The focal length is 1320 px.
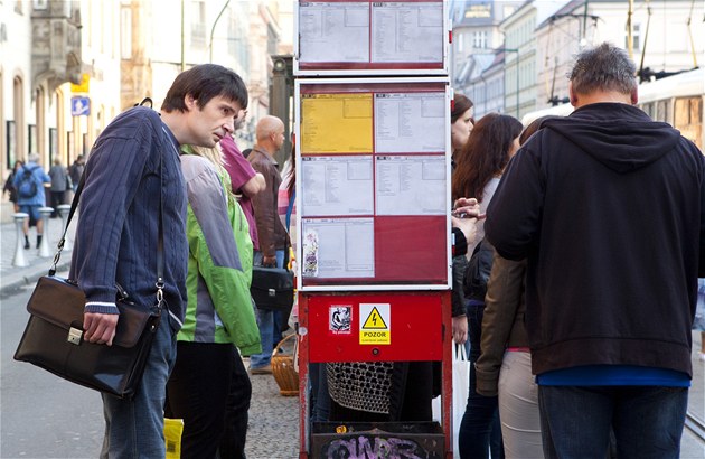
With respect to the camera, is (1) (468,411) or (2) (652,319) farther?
(1) (468,411)

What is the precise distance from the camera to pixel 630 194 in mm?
3762

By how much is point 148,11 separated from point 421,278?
183 ft

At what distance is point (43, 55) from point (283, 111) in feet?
79.8

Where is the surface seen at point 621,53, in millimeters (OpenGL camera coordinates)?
(806, 528, -3959)

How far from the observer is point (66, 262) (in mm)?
22984

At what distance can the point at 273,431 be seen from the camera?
24.8 feet

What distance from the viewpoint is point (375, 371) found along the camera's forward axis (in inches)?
227

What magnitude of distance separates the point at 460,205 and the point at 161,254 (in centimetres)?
186

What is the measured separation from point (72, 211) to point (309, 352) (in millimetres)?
1382

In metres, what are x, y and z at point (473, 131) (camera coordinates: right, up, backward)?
(0.54, 0.43, -5.82)

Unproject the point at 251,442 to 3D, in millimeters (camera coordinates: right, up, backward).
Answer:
(-554, -1167, -7234)

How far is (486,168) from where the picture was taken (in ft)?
18.9

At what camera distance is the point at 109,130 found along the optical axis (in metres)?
4.02

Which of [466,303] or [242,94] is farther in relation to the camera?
[466,303]

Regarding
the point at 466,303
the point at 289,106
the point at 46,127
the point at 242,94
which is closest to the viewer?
the point at 242,94

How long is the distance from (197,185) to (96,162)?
3.18ft

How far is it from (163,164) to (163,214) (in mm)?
156

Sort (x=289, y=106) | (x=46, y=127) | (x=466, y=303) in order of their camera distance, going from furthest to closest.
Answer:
(x=46, y=127) → (x=289, y=106) → (x=466, y=303)

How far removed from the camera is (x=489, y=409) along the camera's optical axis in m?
5.64

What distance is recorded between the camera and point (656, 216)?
3.76m

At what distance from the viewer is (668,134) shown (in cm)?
382

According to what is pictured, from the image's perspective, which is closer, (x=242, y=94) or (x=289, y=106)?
(x=242, y=94)
